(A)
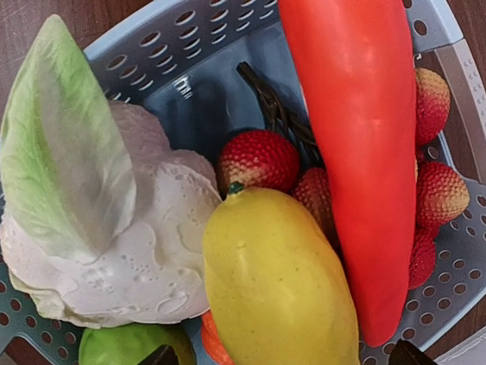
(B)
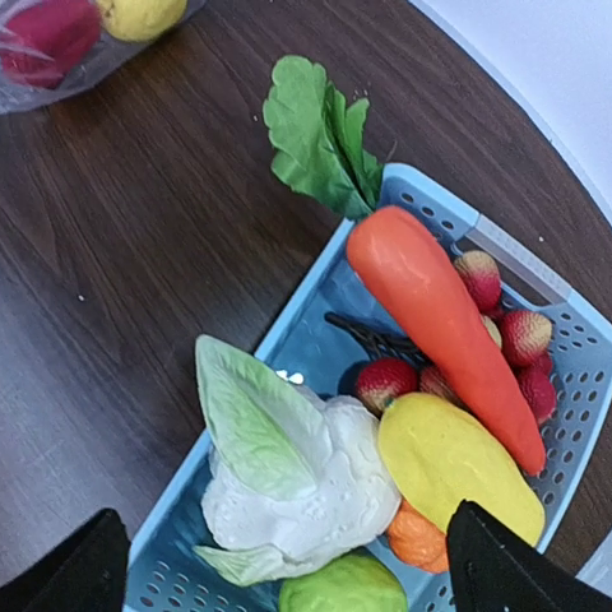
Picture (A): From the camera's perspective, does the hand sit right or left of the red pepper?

left

